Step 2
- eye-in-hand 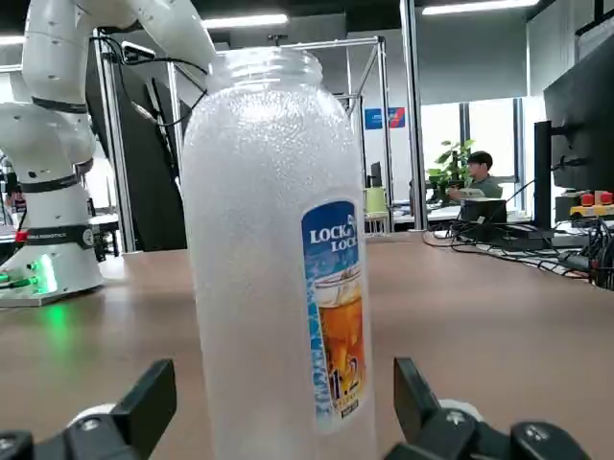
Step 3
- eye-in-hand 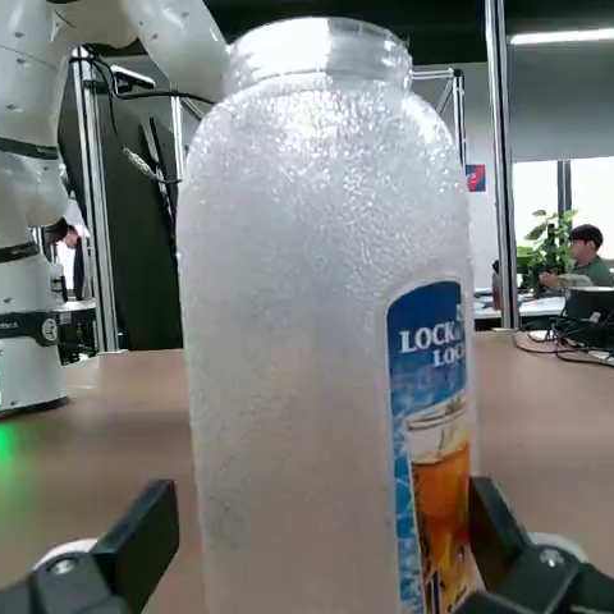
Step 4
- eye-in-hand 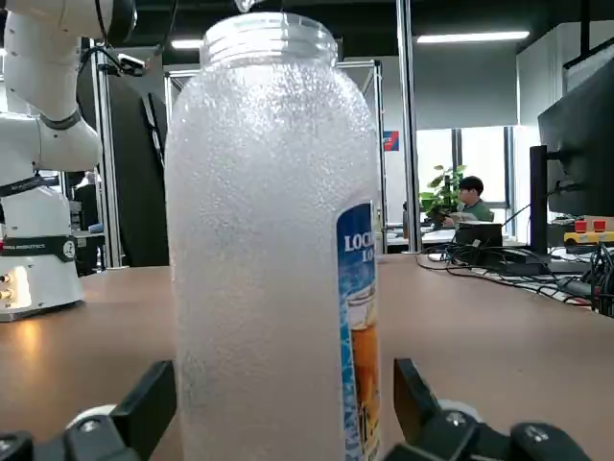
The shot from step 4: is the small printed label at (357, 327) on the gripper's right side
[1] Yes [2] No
[1] Yes
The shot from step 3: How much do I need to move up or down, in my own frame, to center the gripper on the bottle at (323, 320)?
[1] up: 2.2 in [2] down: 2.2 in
[1] up: 2.2 in
